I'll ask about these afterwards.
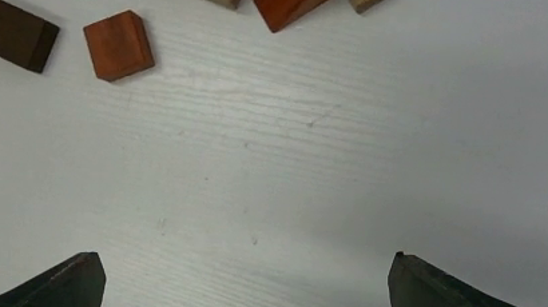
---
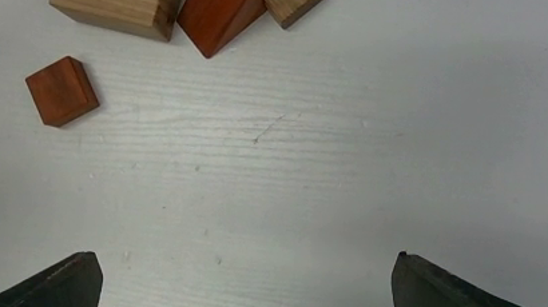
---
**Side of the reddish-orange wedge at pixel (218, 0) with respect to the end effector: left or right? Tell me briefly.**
Hmm, left.

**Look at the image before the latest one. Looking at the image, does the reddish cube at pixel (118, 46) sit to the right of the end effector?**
No.

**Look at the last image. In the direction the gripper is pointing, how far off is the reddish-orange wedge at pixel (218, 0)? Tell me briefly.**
Estimated 162 millimetres.

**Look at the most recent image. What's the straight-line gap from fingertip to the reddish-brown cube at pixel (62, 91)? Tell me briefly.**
185 millimetres from the fingertips.

